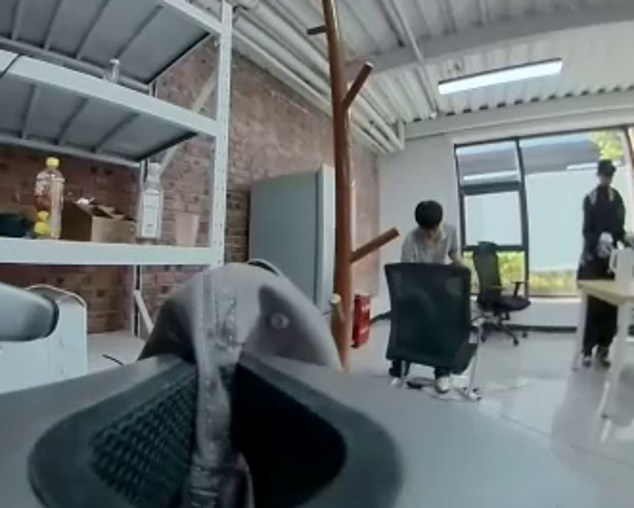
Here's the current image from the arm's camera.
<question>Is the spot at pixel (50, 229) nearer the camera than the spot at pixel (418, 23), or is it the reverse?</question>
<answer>the spot at pixel (50, 229)</answer>
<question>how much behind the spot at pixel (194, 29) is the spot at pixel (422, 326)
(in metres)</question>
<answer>0.89 m</answer>
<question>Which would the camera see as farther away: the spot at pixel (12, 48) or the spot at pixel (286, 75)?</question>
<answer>the spot at pixel (286, 75)</answer>
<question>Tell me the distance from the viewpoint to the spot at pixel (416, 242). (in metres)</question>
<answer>2.13 m</answer>
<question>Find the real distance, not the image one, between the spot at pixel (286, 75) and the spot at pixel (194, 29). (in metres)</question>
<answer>1.63 m</answer>
